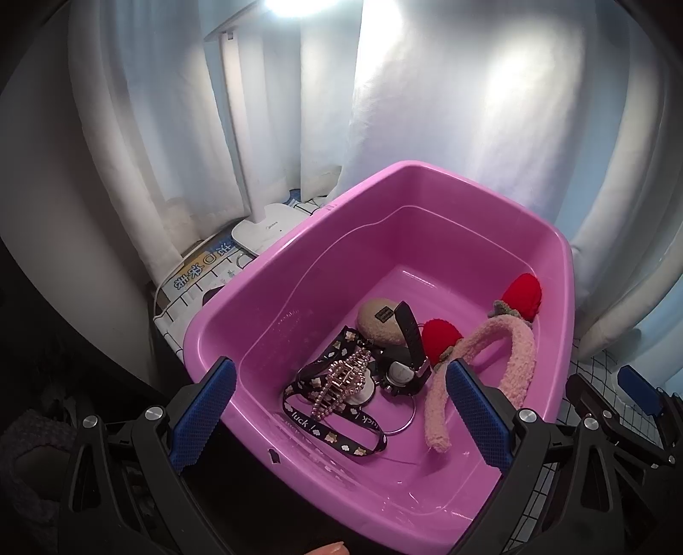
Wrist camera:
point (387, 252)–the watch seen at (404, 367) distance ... 17.9 centimeters
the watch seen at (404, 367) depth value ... 29.0 centimeters
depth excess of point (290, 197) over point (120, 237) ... 24.2 centimeters
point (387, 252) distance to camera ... 39.3 centimeters
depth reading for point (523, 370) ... 17.1 centimeters
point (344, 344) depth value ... 34.0 centimeters
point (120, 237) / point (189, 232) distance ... 15.8 centimeters
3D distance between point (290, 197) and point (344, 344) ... 40.4 centimeters
